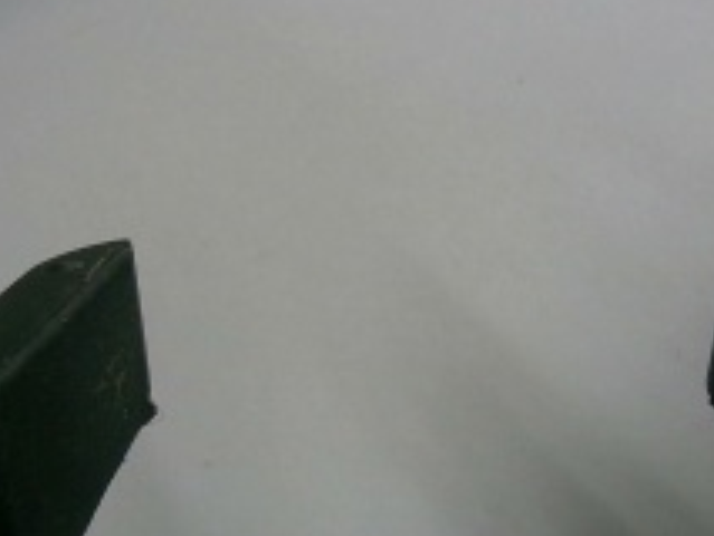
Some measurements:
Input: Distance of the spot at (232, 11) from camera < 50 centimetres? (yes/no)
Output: Yes
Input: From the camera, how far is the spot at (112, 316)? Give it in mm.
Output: Roughly 92 millimetres
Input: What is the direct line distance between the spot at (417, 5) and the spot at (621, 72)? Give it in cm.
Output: Roughly 7.8 centimetres
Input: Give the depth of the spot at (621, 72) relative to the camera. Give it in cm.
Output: Roughly 21.2 centimetres
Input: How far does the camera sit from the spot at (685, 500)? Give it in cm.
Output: Roughly 14.0 centimetres
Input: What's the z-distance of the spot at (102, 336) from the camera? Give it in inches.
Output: Roughly 3.5 inches
